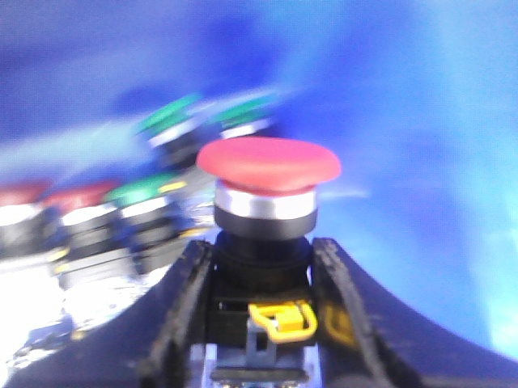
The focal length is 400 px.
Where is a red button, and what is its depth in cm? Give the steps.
Position in the image: (256, 163)
Edges: (197, 159), (339, 171)
Apparent size = sqrt((339 - 197)**2 + (171 - 159)**2) = 143 px
Actual size ~ 3.5 cm
Distance = focal length * actual size / apparent size = 400 * 3.5 / 143 = 9.8 cm
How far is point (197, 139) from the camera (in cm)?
24.0
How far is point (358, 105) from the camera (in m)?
0.195
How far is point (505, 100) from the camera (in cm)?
16.0
